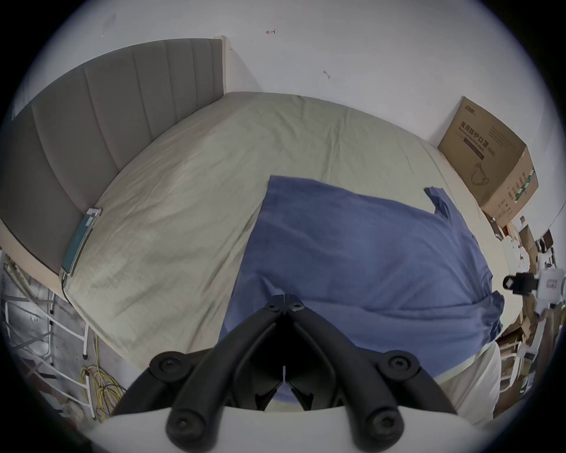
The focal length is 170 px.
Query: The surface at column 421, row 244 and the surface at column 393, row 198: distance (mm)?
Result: 119 mm.
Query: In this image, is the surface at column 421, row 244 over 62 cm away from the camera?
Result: Nope.
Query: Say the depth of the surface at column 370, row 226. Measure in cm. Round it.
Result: 27 cm.
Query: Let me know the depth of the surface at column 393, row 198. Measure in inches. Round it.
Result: 13 in.
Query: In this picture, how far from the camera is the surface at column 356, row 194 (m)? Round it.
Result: 0.31 m.
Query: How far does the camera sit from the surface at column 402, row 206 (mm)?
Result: 306 mm.
